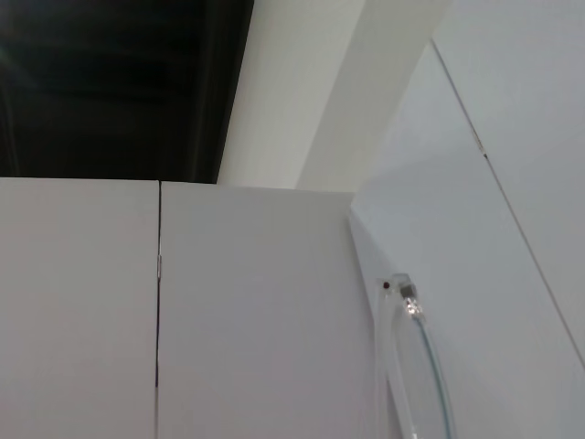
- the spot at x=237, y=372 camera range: 814 millimeters
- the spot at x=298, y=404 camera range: 812 millimeters
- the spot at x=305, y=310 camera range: 893 millimeters
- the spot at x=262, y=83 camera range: 1930 millimeters
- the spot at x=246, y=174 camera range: 2065 millimeters
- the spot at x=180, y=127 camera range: 2634 millimeters
